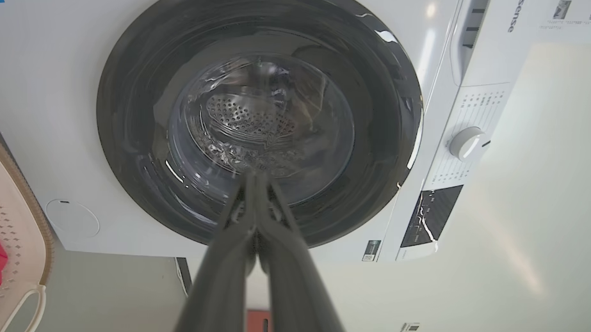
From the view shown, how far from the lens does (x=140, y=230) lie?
648mm

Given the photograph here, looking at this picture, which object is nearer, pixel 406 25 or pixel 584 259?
pixel 406 25

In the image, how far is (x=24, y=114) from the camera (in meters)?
0.492

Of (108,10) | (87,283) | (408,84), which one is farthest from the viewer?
(87,283)

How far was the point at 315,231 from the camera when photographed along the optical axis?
2.079 feet

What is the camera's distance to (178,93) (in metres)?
0.489

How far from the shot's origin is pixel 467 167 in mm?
648

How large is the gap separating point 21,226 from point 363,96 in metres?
0.572

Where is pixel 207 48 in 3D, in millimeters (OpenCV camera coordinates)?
(-126, -170, 443)

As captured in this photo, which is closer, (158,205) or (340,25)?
(340,25)

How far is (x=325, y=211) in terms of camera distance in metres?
0.617

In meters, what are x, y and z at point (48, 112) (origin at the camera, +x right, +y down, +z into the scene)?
(-0.418, -0.091, 0.491)

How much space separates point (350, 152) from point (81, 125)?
1.534ft

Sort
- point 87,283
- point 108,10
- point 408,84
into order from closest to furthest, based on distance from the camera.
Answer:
1. point 108,10
2. point 408,84
3. point 87,283

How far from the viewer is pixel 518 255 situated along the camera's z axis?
1.016 metres

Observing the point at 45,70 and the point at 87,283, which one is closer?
the point at 45,70

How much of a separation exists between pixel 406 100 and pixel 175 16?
14.28 inches

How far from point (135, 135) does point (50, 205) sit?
0.306m

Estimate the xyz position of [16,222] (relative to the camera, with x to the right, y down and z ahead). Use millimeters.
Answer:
(-432, 90, 444)

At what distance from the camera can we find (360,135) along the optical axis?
547 mm

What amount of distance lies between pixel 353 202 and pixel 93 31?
0.510 metres

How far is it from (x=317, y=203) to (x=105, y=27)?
45.8 cm

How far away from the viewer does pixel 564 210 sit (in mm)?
903
